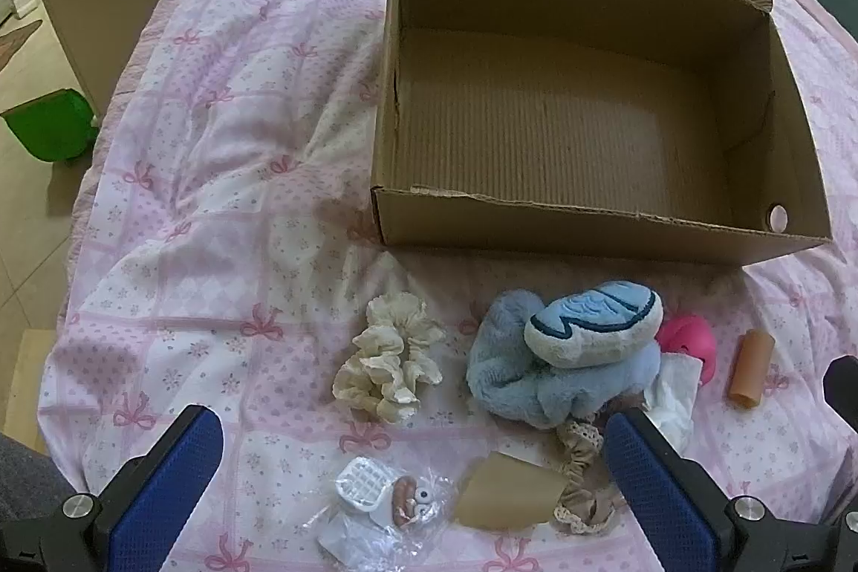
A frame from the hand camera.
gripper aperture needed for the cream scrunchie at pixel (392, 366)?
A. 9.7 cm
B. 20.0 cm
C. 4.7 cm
C
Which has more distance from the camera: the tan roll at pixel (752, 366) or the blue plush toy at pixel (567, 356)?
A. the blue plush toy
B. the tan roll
B
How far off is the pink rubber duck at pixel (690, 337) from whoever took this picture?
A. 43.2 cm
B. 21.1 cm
B
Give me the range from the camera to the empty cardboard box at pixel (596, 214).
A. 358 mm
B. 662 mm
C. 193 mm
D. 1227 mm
C
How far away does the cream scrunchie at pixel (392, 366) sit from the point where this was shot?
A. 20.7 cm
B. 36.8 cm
A
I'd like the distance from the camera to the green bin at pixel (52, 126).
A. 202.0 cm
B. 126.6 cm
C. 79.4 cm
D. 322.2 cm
C
